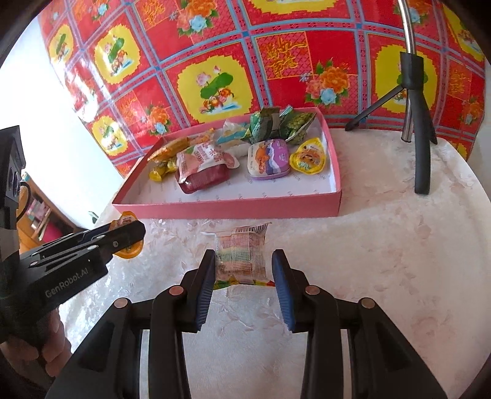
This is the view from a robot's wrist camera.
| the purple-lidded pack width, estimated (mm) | 47 |
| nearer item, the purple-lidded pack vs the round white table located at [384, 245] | round white table |
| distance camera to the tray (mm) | 169 |
